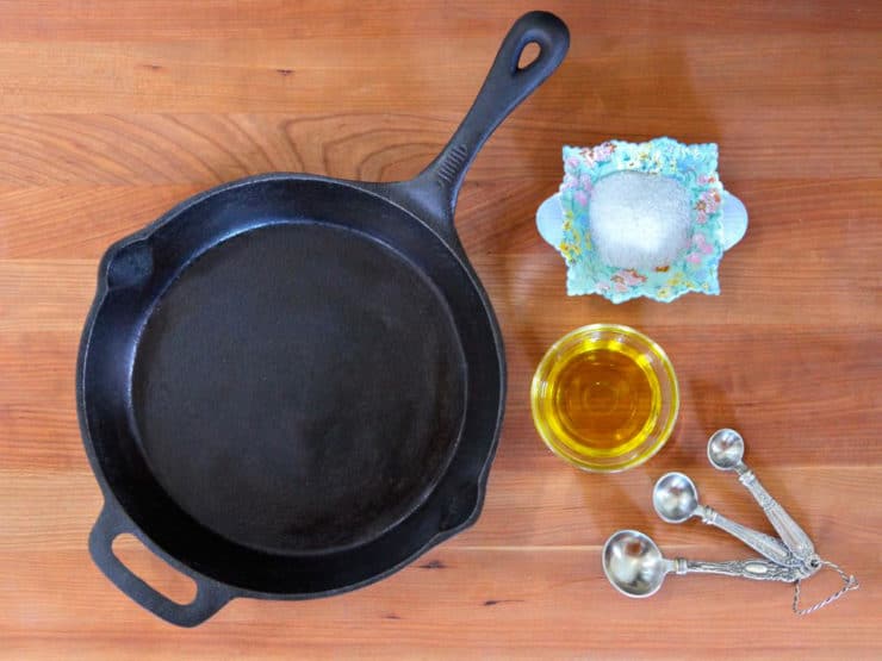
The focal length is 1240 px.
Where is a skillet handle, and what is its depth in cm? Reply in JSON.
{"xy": [491, 110], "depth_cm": 75.8}
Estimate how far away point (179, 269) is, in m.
0.832
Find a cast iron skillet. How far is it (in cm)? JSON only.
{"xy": [300, 374], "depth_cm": 83.0}
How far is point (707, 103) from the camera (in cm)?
83.7
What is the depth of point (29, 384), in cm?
83.7
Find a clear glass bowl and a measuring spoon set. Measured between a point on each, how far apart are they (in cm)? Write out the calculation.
Clear glass bowl: pixel (604, 398), depth ≈ 83.5 cm
Measuring spoon set: pixel (684, 503), depth ≈ 81.4 cm
Difference across the image ≈ 8.4 cm
Depth difference = 83.5 − 81.4 = 2.1 cm
Total distance = √(difference across the image² + depth difference²) = √(8.4² + 2.1²) = 8.7 cm
